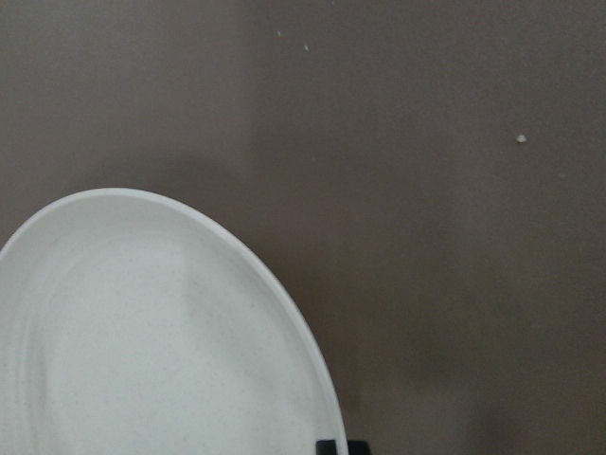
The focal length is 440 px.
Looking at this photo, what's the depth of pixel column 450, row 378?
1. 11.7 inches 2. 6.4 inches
2.
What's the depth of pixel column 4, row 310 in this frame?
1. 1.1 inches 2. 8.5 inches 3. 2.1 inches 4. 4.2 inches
2.
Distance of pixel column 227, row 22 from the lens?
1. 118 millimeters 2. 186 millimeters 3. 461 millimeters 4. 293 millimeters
2.
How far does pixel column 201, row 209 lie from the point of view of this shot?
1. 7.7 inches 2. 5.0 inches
1.
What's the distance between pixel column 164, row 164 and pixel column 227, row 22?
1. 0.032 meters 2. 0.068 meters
2.
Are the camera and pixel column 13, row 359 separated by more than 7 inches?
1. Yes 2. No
1.
